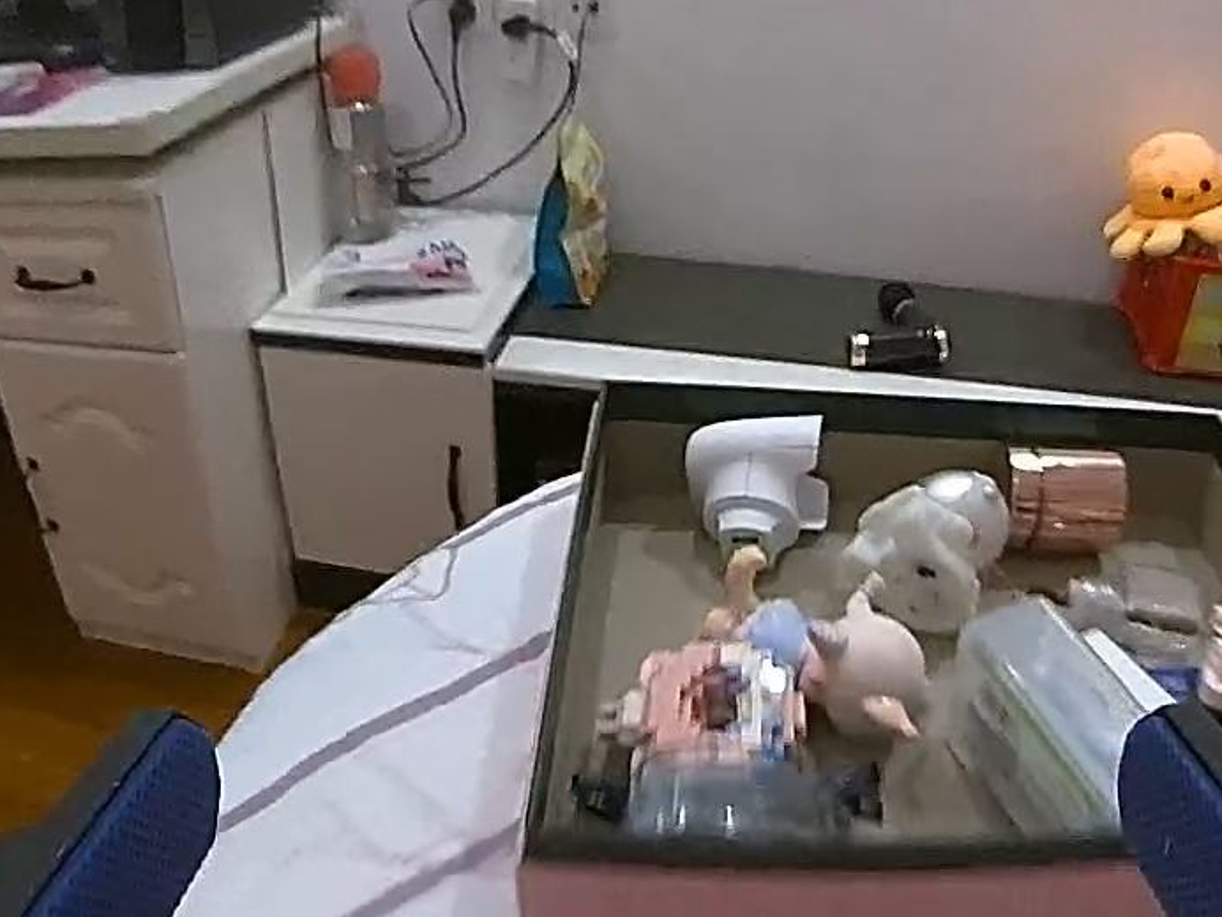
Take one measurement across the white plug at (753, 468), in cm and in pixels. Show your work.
Real size: about 5.5 cm
Endpoints: (752, 417), (757, 558)
Size in pixels = sqrt((757 - 752)^2 + (558 - 417)^2) = 141 px
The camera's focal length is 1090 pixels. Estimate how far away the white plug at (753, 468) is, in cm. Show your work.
Depth = focal length * real size / size in pixels = 1090 * 5.5 / 141 = 42.5 cm
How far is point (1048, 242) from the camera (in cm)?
143.8
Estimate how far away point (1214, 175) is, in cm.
120.2
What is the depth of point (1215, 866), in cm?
8.6
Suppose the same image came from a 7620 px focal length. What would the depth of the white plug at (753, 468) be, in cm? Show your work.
Depth = focal length * real size / size in pixels = 7620 * 5.5 / 141 = 297.2 cm
